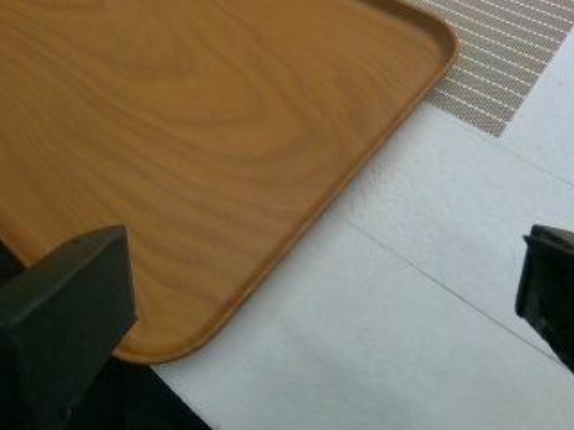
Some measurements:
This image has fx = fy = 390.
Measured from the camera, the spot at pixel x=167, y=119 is twenty-two centimetres away.
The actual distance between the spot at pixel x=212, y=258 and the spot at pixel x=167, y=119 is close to nine centimetres.
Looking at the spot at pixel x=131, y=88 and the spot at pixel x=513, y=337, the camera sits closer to the spot at pixel x=513, y=337.
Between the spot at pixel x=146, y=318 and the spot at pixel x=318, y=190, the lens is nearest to the spot at pixel x=146, y=318.
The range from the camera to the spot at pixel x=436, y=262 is eighteen centimetres.
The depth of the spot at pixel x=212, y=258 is eighteen centimetres.
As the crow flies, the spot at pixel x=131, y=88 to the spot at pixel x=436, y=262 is twenty centimetres.
